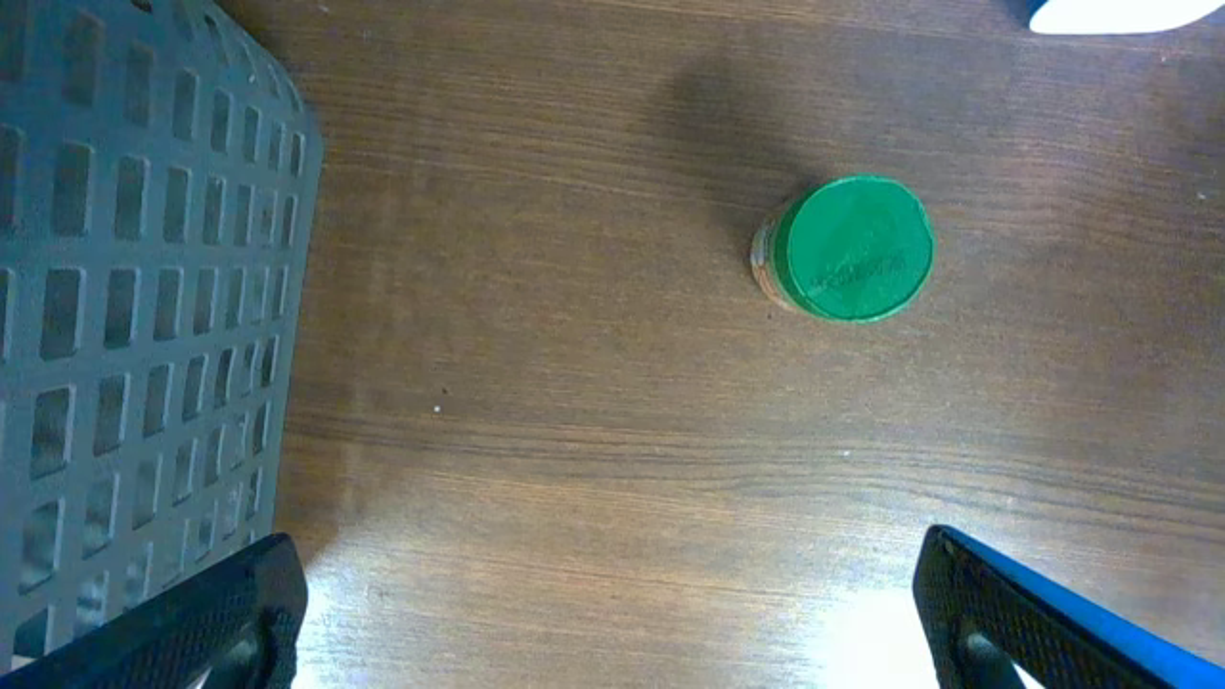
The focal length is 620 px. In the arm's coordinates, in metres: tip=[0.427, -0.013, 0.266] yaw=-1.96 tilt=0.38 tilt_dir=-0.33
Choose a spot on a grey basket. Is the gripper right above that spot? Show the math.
Grey basket: pixel (163, 144)
Spot straight below the gripper: (625, 367)
Offset right in the image ≈ -0.161 m
Offset up in the image ≈ 0.094 m
Image right, in the arm's axes = (cos(yaw), sin(yaw)) = (cos(-1.96), sin(-1.96)) = (-0.379, -0.925)
Image up, in the arm's axes = (-sin(yaw), cos(yaw)) = (0.925, -0.379)
Move = offset right · image right + offset up · image up = -0.161 · (-0.379, -0.925) + 0.094 · (0.925, -0.379) = (0.148, 0.113) m
New position = tip + move = (0.427, -0.013) + (0.148, 0.113) = (0.575, 0.100) m
Length of the move = √(0.148² + 0.113²) = 0.186 m
Lined up (within 0.02 m)? 0.186 ≥ 0.02, so no
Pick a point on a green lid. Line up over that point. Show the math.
Green lid: pixel (852, 240)
Spot straight below the gripper: (625, 367)
Offset right in the image ≈ 0.101 m
Offset up in the image ≈ 0.067 m
Image right, in the arm's axes = (cos(yaw), sin(yaw)) = (cos(-1.96), sin(-1.96)) = (-0.379, -0.925)
Image up, in the arm's axes = (-sin(yaw), cos(yaw)) = (0.925, -0.379)
Move = offset right · image right + offset up · image up = 0.101 · (-0.379, -0.925) + 0.067 · (0.925, -0.379) = (0.024, -0.119) m
New position = tip + move = (0.427, -0.013) + (0.024, -0.119) = (0.451, -0.132) m
Length of the move = √(0.024² + (-0.119)²) = 0.121 m
Lined up before moving (within 0.02 m)? 0.121 ≥ 0.02, so no
